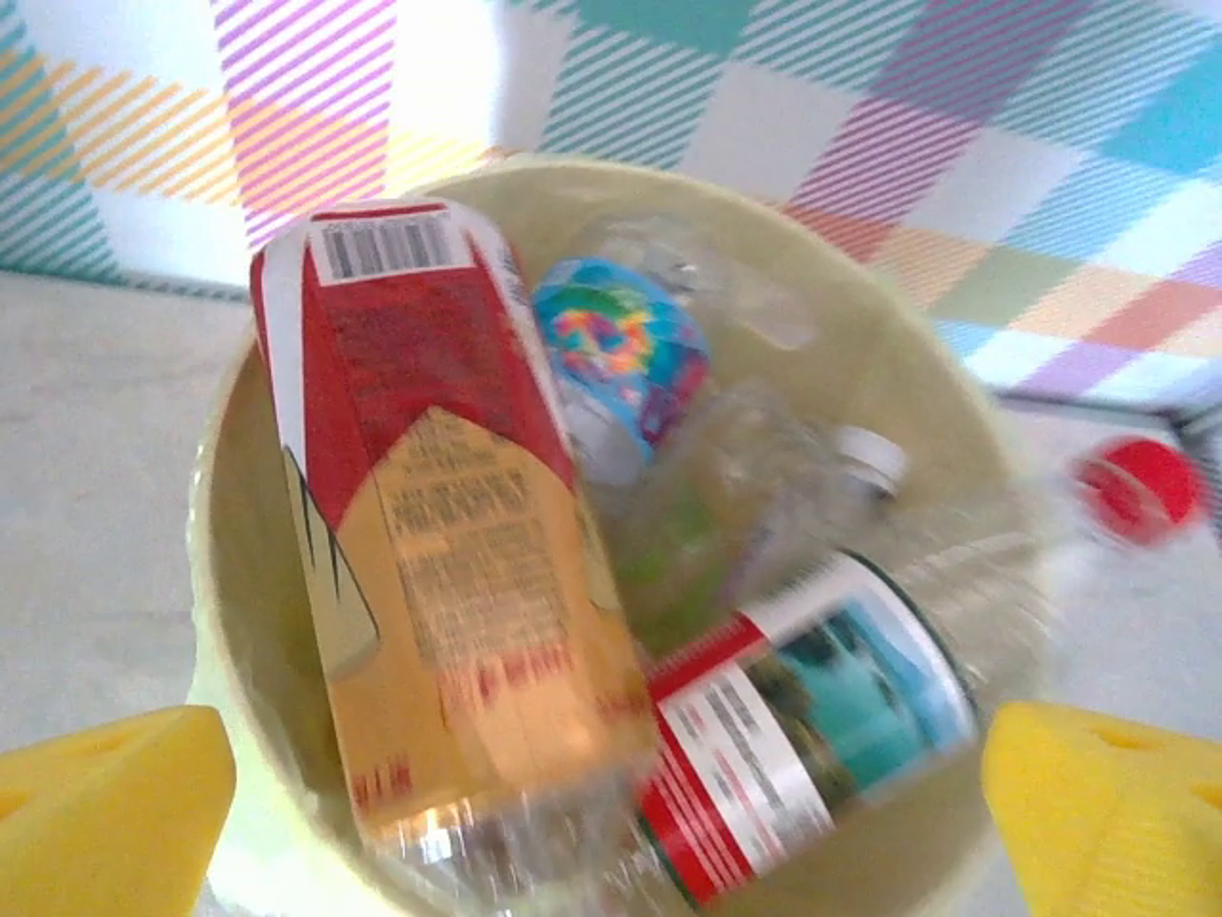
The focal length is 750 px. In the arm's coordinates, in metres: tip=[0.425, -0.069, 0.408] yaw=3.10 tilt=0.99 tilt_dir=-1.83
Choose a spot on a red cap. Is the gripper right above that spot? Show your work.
Red cap: pixel (1148, 491)
Going straight down, the gripper lands at: (520, 784)
Offset right in the image ≈ 0.188 m
Offset up in the image ≈ 0.085 m
Image right, in the arm's axes = (cos(yaw), sin(yaw)) = (cos(3.10), sin(3.10)) = (-0.999, 0.042)
Image up, in the arm's axes = (-sin(yaw), cos(yaw)) = (-0.042, -0.999)
Move = offset right · image right + offset up · image up = 0.188 · (-0.999, 0.042) + 0.085 · (-0.042, -0.999) = (-0.191, -0.077) m
Target = tip + move = (0.425, -0.069) + (-0.191, -0.077) = (0.234, -0.146) m
Distance to move = √((-0.191)² + (-0.077)²) = 0.206 m
Lined up (within 0.02 m)? 0.206 ≥ 0.02, so no
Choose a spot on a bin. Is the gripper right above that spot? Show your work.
Bin: pixel (287, 858)
Going straight down, the gripper lands at: (520, 784)
Offset right in the image ≈ -0.041 m
Offset up in the image ≈ -0.011 m
Image right, in the arm's axes = (cos(yaw), sin(yaw)) = (cos(3.10), sin(3.10)) = (-0.999, 0.042)
Image up, in the arm's axes = (-sin(yaw), cos(yaw)) = (-0.042, -0.999)
Move = offset right · image right + offset up · image up = -0.041 · (-0.999, 0.042) + (-0.011) · (-0.042, -0.999) = (0.041, 0.009) m
Target = tip + move = (0.425, -0.069) + (0.041, 0.009) = (0.466, -0.060) m
Distance to move = √(0.041² + 0.009²) = 0.042 m
Lined up (within 0.02 m)? 0.042 ≥ 0.02, so no
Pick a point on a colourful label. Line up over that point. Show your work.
Colourful label: pixel (631, 354)
Going straight down, the gripper lands at: (520, 784)
Offset right in the image ≈ 0.041 m
Offset up in the image ≈ 0.138 m
Image right, in the arm's axes = (cos(yaw), sin(yaw)) = (cos(3.10), sin(3.10)) = (-0.999, 0.042)
Image up, in the arm's axes = (-sin(yaw), cos(yaw)) = (-0.042, -0.999)
Move = offset right · image right + offset up · image up = 0.041 · (-0.999, 0.042) + 0.138 · (-0.042, -0.999) = (-0.047, -0.136) m
Target = tip + move = (0.425, -0.069) + (-0.047, -0.136) = (0.378, -0.205) m
Distance to move = √((-0.047)² + (-0.136)²) = 0.144 m
Lined up already (within 0.02 m)? 0.144 ≥ 0.02, so no
